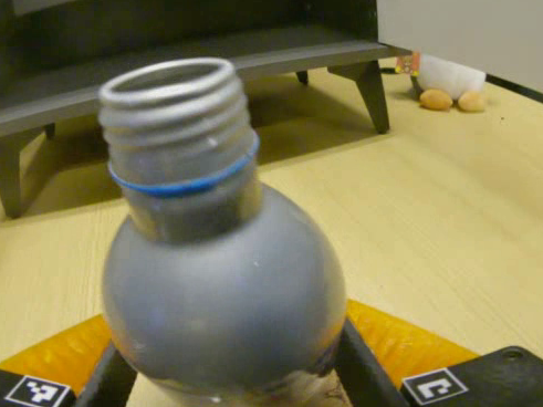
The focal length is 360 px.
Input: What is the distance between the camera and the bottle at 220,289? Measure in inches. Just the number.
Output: 2.9
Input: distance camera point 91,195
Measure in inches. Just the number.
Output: 13.7
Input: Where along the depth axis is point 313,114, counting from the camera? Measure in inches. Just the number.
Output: 17.8
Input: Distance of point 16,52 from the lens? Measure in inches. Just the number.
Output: 14.4
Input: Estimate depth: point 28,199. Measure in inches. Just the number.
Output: 13.6
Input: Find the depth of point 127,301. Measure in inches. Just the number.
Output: 3.0
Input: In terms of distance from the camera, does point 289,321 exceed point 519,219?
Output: Nope.
